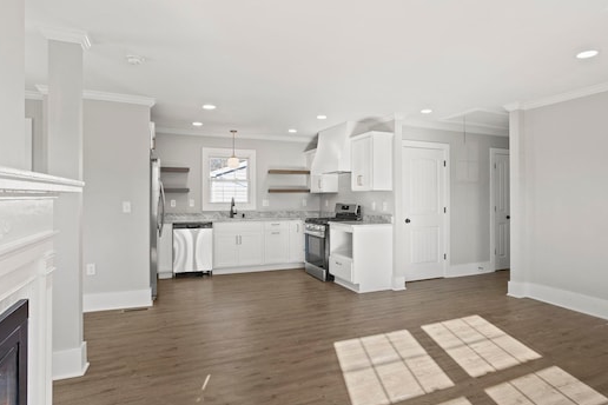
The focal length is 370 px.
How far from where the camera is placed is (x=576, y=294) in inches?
159

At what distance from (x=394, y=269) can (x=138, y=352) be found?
11.0ft

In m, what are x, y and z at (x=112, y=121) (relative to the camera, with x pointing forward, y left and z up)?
(4.41, 2.21, 0.94)

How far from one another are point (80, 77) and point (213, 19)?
1146 mm

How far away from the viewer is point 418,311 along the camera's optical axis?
4.13 m

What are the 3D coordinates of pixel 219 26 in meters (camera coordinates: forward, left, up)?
(2.58, 0.58, 1.23)

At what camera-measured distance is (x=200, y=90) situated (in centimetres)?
415

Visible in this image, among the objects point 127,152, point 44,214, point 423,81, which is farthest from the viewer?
point 127,152

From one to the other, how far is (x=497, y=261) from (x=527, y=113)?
277 centimetres

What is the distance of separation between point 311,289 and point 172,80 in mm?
3216

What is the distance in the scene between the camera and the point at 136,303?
4.51m

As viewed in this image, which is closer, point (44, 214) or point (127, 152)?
point (44, 214)

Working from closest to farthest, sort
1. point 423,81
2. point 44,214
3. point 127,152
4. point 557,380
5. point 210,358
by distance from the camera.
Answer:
point 44,214 → point 557,380 → point 210,358 → point 423,81 → point 127,152

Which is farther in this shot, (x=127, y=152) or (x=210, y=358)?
(x=127, y=152)

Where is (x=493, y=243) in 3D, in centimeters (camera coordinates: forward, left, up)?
(613, -324, -69)

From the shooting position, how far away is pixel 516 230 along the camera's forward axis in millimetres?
4608

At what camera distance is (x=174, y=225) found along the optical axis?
6.01 m

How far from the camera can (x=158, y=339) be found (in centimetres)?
347

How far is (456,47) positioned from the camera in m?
2.83

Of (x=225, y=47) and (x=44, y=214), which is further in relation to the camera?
(x=225, y=47)

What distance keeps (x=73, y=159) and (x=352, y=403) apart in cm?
257

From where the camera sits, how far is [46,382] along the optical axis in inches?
68.5

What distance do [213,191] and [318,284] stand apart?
8.89ft
